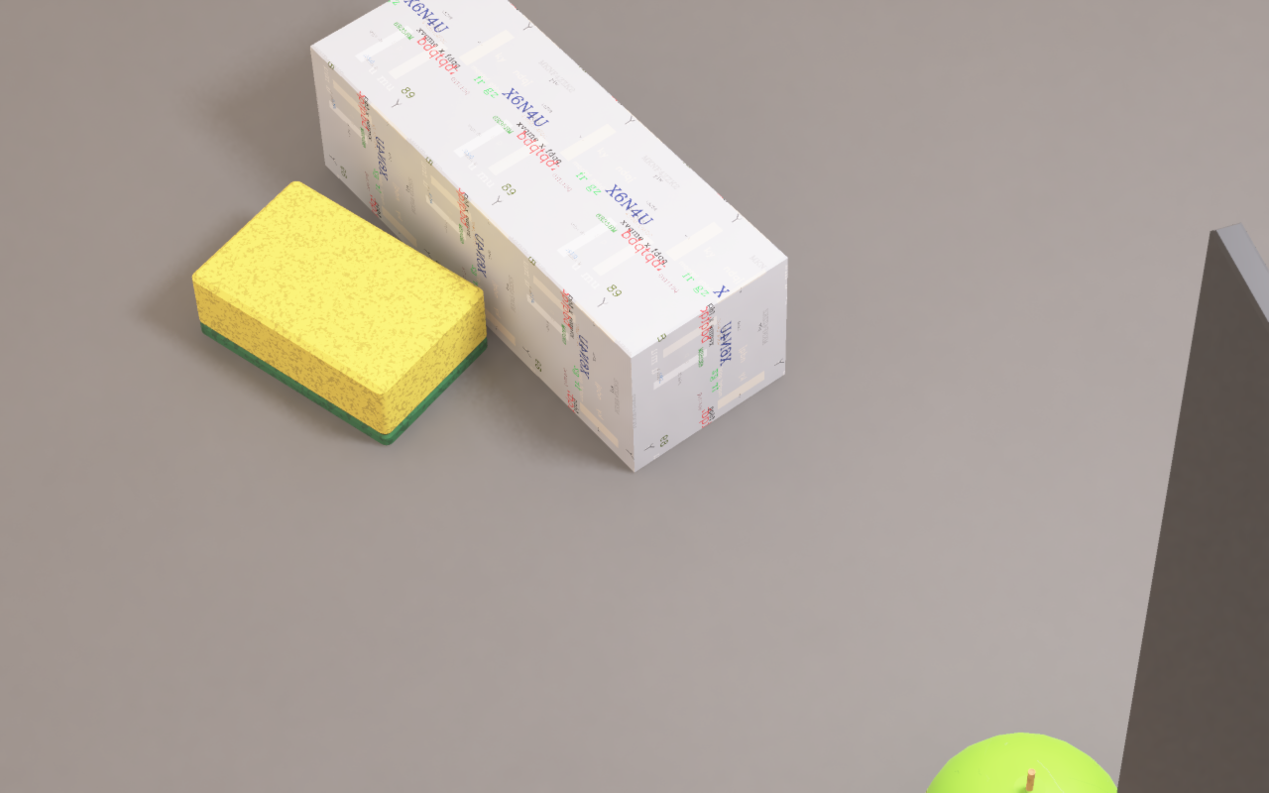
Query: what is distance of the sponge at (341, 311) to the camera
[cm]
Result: Approximately 135 cm
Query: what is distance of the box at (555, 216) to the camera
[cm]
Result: Approximately 133 cm
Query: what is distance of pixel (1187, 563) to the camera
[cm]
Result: Approximately 94 cm
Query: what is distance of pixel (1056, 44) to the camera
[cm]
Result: Approximately 147 cm
